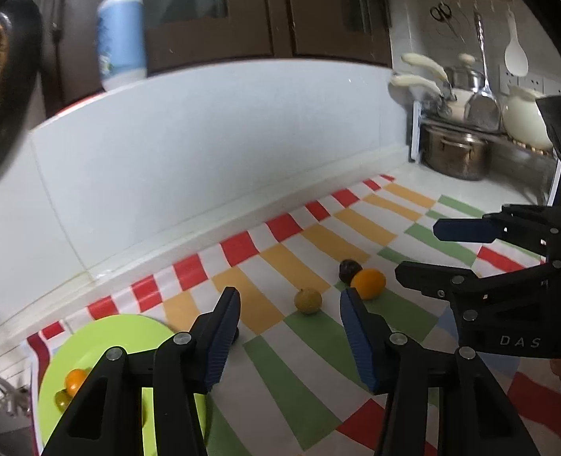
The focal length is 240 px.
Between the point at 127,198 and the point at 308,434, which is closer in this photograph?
the point at 308,434

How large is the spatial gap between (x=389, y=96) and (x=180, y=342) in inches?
22.60

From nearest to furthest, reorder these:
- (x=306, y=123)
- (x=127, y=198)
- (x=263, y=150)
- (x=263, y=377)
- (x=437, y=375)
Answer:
(x=437, y=375) < (x=263, y=377) < (x=127, y=198) < (x=263, y=150) < (x=306, y=123)

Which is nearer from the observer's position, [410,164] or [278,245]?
[278,245]

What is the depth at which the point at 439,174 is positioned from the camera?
1.590 ft

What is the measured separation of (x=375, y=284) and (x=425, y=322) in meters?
0.066

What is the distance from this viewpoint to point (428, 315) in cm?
19.8

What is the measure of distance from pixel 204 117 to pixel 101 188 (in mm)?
146

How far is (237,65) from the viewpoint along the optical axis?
25.2cm

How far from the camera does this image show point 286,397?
159 millimetres

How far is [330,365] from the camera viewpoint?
0.584 ft

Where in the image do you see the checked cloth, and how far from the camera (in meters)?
(292, 377), 0.173 meters

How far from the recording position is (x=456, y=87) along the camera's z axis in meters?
0.387

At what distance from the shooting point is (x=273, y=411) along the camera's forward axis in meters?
0.149

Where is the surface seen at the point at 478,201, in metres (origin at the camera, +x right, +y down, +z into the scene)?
(0.399, -0.055, 0.368)

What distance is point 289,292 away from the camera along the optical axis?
0.846 ft

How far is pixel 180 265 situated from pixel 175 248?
0.022 metres

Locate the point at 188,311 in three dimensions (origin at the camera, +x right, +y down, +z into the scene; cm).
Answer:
(-10.4, 9.3, 24.7)
